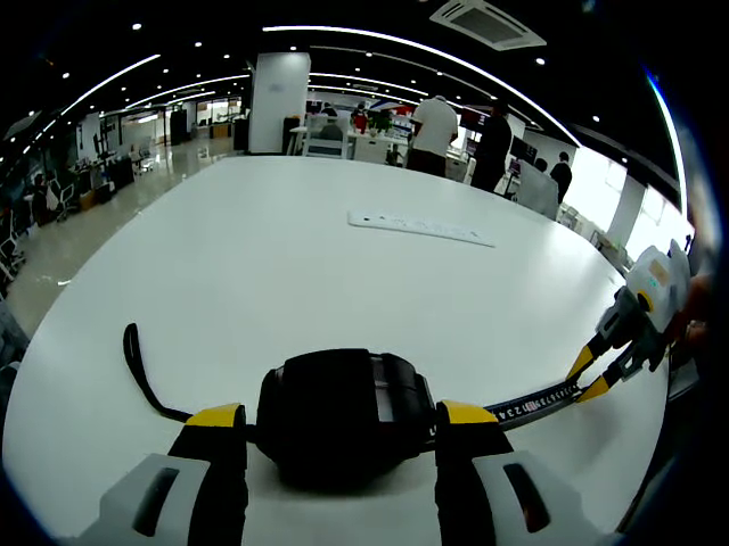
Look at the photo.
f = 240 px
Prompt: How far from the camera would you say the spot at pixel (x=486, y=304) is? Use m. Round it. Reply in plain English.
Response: That's 0.3 m.

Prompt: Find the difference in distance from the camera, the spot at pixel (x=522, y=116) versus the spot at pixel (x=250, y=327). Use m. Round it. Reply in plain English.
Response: 3.9 m behind.

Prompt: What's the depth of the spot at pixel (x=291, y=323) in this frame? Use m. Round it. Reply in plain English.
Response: I'd say 0.2 m.

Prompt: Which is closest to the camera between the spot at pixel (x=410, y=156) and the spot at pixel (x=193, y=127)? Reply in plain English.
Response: The spot at pixel (x=410, y=156) is nearer the lens.

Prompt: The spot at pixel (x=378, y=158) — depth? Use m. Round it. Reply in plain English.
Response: It's roughly 2.8 m from the lens.

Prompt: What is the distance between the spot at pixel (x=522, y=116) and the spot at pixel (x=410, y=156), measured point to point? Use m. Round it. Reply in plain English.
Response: I get 5.3 m.

